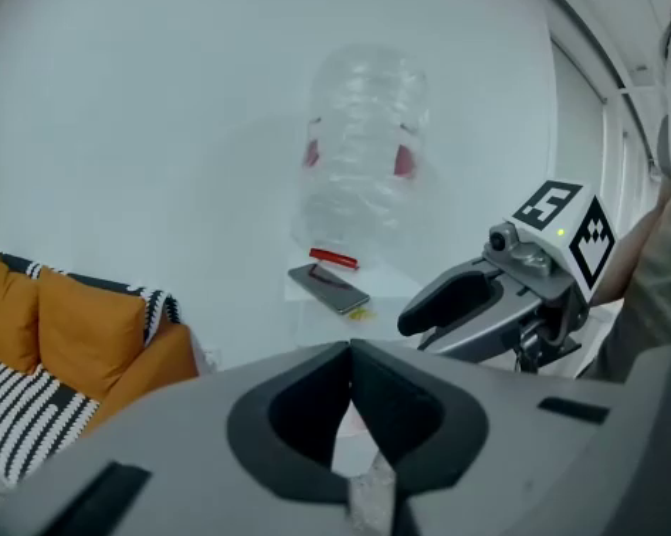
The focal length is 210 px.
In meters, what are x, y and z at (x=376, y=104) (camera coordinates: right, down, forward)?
(0.071, -0.290, 0.308)

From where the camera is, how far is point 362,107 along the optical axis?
1.013 feet

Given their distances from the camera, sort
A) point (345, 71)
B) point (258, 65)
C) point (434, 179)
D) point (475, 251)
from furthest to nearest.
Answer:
point (475, 251), point (434, 179), point (258, 65), point (345, 71)

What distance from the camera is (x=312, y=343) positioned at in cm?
41.2

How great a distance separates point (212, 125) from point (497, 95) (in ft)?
3.616

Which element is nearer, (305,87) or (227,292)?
(305,87)

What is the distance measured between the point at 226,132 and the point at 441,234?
2.670 feet

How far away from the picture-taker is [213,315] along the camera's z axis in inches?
28.03

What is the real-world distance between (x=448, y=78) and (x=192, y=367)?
146.7cm

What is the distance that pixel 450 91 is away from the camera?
557 mm

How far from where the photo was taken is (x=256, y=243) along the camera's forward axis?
65.0 centimetres

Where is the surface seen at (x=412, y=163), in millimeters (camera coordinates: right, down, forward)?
(151, -203, 373)

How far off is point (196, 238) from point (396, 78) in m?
0.696

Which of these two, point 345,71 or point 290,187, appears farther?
point 290,187

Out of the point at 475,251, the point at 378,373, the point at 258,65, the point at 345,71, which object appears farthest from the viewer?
the point at 475,251

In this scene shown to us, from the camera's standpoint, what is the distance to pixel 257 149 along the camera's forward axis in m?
0.555

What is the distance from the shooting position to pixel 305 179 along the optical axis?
39.8cm

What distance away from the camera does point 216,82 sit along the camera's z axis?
0.459m

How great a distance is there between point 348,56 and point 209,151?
18.97 inches

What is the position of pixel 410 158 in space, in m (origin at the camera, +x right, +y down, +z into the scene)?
(0.146, -0.211, 0.364)

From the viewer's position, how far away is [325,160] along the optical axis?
1.171 feet

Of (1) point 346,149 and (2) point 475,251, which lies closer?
(1) point 346,149

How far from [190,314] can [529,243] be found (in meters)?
0.900
